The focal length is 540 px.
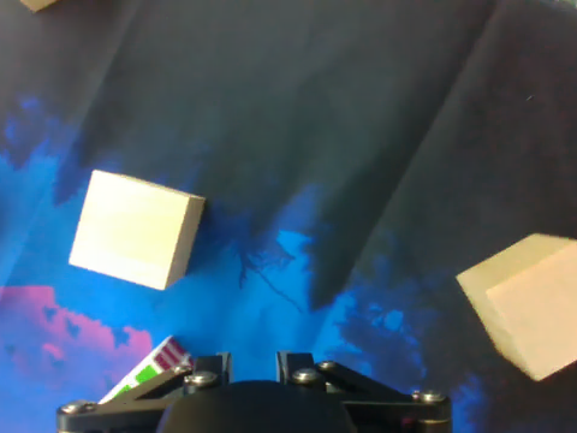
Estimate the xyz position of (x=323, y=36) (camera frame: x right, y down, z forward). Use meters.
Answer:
(0.024, -0.121, 0.365)

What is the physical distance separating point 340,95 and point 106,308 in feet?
0.73

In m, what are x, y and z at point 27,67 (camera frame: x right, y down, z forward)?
(-0.184, -0.105, 0.376)

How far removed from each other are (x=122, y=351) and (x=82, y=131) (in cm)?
15.9

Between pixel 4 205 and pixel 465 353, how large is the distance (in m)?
0.34

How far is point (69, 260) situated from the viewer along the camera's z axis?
383 mm

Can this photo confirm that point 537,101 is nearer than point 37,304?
Yes

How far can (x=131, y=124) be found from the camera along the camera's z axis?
0.38 metres

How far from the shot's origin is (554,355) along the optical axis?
0.31m

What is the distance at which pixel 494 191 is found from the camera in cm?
36.6

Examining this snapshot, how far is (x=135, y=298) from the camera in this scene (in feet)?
1.26

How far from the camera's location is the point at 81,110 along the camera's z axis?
1.233 ft

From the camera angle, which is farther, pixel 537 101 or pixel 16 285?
pixel 16 285

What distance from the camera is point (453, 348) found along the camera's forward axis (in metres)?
0.37

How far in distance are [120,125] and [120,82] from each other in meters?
0.03

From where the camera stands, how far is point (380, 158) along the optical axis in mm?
368

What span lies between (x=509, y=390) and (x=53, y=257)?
1.074 feet

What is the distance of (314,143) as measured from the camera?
37.0 centimetres

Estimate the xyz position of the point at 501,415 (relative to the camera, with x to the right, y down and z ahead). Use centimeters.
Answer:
(14.3, 13.3, 37.4)

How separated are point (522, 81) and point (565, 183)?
0.237ft
